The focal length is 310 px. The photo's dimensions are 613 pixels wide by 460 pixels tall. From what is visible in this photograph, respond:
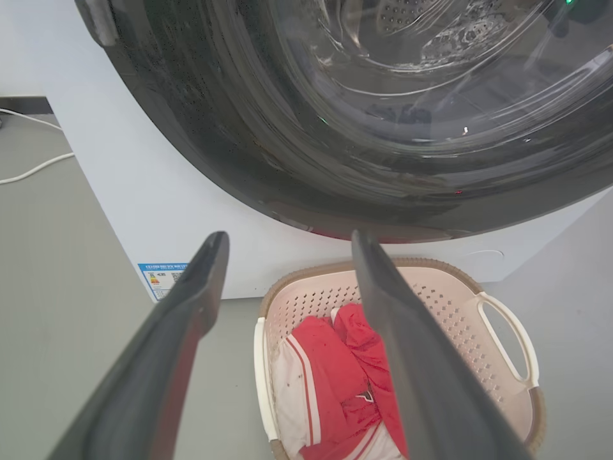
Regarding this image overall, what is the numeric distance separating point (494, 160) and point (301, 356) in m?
0.359

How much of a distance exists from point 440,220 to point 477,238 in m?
0.157

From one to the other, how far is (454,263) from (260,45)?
442 millimetres

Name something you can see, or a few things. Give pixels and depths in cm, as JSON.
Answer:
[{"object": "basket", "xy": [451, 301], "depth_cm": 46.8}]

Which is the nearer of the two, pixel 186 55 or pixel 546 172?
pixel 186 55

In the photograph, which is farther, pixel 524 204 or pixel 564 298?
pixel 564 298

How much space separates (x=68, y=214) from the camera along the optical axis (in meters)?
0.635

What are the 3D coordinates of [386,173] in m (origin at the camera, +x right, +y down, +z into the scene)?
(0.075, -0.054, 0.298)

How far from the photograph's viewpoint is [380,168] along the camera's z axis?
0.964 feet

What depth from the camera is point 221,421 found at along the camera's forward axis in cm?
42.1

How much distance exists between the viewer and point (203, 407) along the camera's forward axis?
429 millimetres

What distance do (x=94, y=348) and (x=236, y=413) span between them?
0.246m

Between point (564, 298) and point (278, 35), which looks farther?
point (564, 298)

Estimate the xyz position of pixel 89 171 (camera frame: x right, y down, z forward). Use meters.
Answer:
(-0.201, -0.054, 0.278)

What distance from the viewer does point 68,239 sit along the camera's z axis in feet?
1.950

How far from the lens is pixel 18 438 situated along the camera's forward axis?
38.5 cm

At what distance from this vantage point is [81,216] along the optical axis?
634mm

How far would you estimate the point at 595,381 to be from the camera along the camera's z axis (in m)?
0.522
